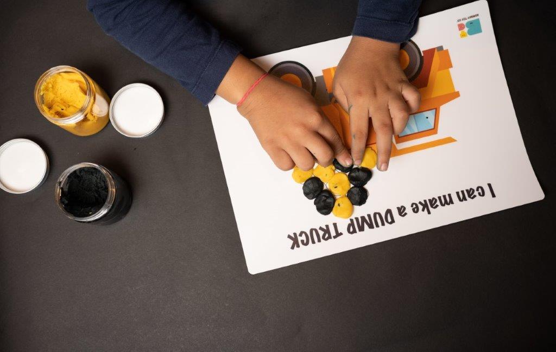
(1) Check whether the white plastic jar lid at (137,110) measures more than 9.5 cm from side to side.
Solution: nope
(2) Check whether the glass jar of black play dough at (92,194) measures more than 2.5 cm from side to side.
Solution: yep
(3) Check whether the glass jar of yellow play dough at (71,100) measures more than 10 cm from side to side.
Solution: nope
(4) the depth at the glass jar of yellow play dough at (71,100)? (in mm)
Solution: roughly 382 mm
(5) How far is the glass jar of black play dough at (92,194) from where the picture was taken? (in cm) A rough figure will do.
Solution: roughly 37 cm
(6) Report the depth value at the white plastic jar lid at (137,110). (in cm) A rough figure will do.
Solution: roughly 41 cm
